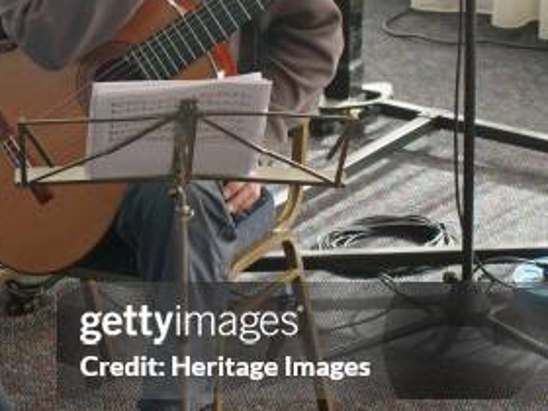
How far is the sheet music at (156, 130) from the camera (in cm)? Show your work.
Endpoints: (87, 126), (268, 126)
Real span ≈ 23.8 cm
Span in the image = 268 − 87 = 181 px
Focal length ≈ 1870 px
Depth = focal length × real span / span in the image = 1870 × 23.8 / 181 = 245.9 cm
